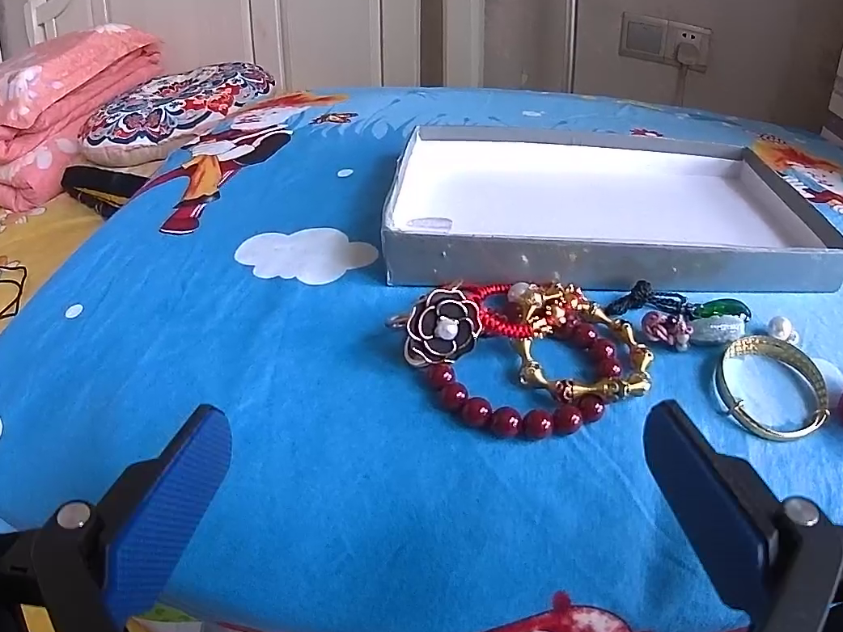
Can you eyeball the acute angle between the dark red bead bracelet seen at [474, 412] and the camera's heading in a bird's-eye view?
68 degrees

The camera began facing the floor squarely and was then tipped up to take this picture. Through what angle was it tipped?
50 degrees

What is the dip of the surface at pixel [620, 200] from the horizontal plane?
2 degrees

